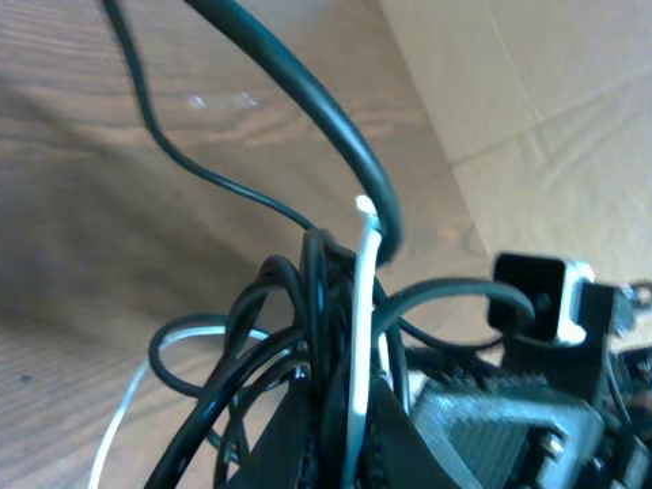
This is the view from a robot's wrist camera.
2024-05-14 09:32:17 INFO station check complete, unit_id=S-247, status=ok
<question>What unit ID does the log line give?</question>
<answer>The unit ID is S-247.</answer>
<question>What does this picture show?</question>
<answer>It shows a close-up of looped black cables and a white strand above a brown wood-grain surface, with dark mechanical parts at the lower right.</answer>
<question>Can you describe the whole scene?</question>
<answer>A tangle of black cables is bunched near the bottom centre, with a white strip standing upright in front of it and a thin white strand curving off to the left. Behind it is a brown surface with a wood grain, and a tan, creased cardboard-like surface fills the upper right. Black and metallic hardware sits at the lower right.</answer>
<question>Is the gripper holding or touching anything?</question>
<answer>The dark gripper fingers at the bottom appear to be touching a bundle of black cable.</answer>
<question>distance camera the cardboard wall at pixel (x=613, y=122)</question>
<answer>Roughly 65.3 centimetres</answer>
